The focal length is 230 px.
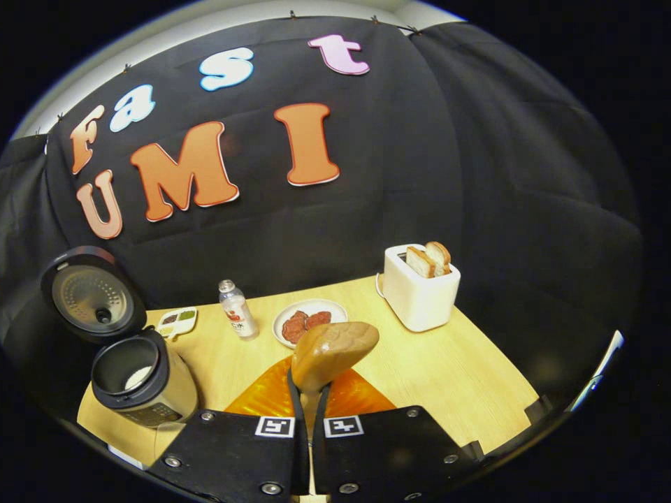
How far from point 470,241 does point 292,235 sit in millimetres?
678

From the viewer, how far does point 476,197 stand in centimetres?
69.1

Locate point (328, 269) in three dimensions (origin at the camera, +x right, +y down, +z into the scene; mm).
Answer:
(-25, 70, 775)

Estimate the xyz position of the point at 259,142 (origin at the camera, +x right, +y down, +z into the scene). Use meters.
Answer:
(-0.215, -0.374, 0.569)

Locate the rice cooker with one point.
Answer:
(140, 381)

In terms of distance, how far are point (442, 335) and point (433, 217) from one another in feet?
1.64

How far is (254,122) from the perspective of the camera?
21.20 inches

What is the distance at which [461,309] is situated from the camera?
85.3 cm

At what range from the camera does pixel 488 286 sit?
27.66 inches

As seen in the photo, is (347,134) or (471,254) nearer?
(347,134)

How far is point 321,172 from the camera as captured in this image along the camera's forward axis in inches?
25.34

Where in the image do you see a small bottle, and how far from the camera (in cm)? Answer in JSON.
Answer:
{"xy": [235, 312], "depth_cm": 48.0}

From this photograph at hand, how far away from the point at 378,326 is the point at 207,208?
2.103 feet

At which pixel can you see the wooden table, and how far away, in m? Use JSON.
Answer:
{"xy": [437, 376], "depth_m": 0.334}

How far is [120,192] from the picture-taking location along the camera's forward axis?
50.1cm

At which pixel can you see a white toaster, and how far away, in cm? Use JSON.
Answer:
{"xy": [420, 290], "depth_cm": 41.9}

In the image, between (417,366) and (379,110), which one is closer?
(417,366)

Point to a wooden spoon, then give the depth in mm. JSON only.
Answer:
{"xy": [334, 347], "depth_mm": 88}

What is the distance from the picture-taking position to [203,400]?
30.9cm

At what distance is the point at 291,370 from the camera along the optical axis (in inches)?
3.98

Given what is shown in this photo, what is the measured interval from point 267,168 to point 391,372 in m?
0.68

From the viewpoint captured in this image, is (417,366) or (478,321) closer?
(417,366)
